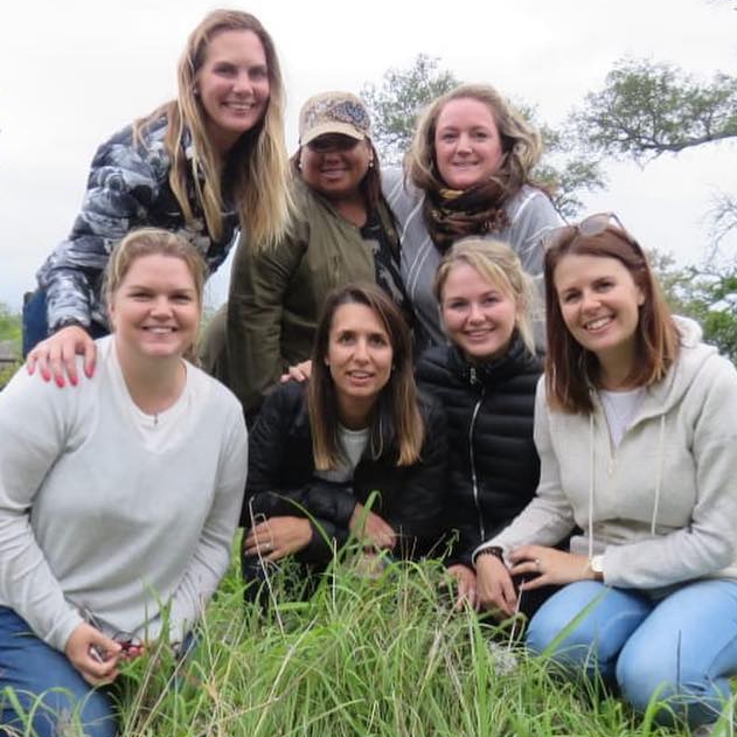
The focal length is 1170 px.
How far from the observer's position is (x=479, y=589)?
309cm

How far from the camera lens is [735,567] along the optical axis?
115 inches

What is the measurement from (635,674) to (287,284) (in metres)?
1.69

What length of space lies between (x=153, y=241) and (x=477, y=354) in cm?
96

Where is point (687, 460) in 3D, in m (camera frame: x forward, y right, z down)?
(2.91, 0.80, 0.23)

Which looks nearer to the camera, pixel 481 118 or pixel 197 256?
pixel 197 256

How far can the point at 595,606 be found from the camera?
112 inches

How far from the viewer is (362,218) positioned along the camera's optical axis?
3833mm

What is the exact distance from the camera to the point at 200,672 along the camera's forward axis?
278 cm

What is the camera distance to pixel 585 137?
26510 millimetres

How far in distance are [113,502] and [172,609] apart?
1.05 feet

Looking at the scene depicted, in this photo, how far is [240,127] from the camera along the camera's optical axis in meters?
3.47

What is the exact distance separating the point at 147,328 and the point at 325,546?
2.76 feet

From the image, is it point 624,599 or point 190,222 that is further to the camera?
point 190,222

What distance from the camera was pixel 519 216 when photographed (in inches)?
145

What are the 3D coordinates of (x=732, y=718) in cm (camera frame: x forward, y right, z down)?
(271, 86, 83)

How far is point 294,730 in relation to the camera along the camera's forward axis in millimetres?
2555

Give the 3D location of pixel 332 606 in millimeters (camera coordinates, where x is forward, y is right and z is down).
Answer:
(2878, -90, 592)

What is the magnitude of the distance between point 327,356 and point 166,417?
501mm

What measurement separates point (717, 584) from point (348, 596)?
3.04 feet

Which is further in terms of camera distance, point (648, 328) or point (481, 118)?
point (481, 118)
